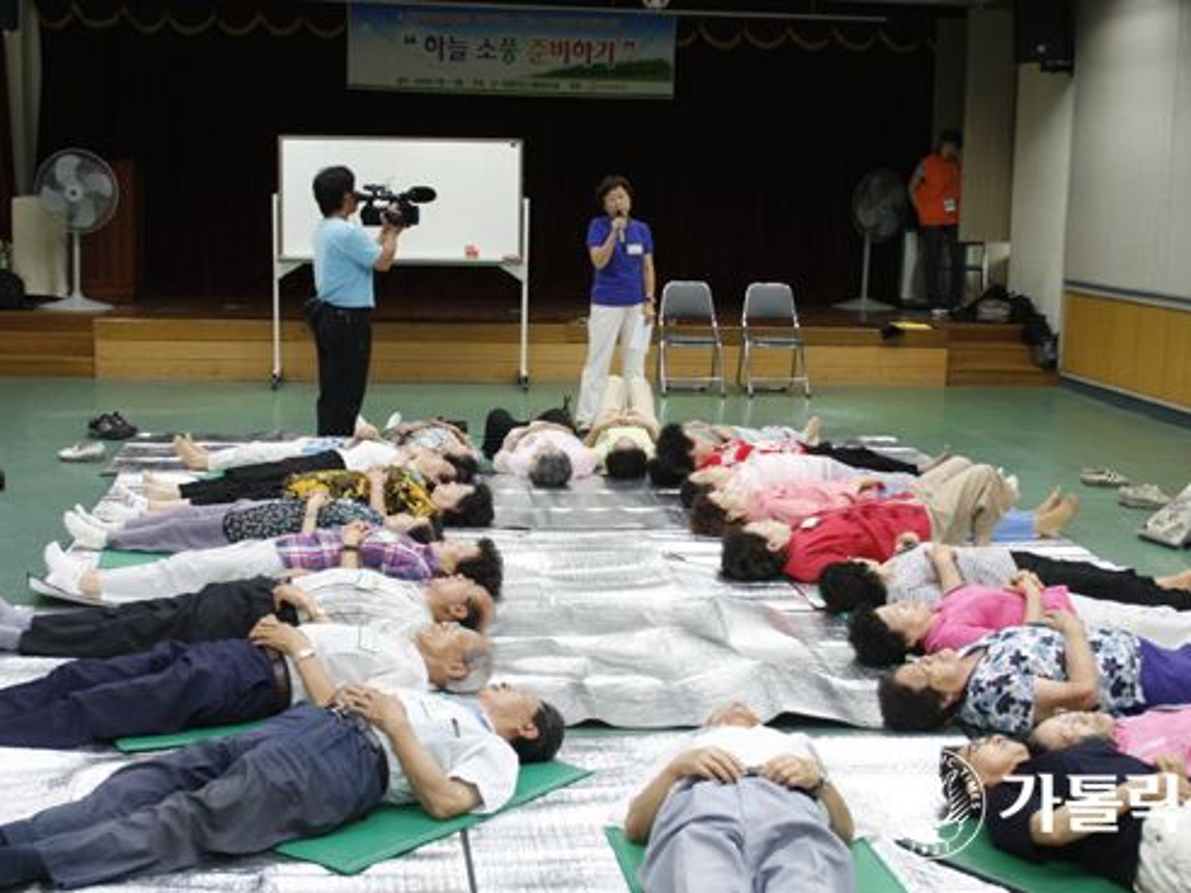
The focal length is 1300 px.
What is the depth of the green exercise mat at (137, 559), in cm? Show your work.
Endpoints: (99, 556), (169, 556)
Physical size ≈ 26.1 cm
Size in the image = 169 - 99 = 70 px
Depth = focal length · physical size / size in the image = 1300 · 26.1 / 70 = 484.7 cm
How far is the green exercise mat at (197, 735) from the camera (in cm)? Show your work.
Endpoints: (115, 743), (259, 724)
Physical size ≈ 36.9 cm
Size in the image = √((259 - 115)² + (743 - 724)²) = 145 px
Depth = focal length · physical size / size in the image = 1300 · 36.9 / 145 = 330.8 cm
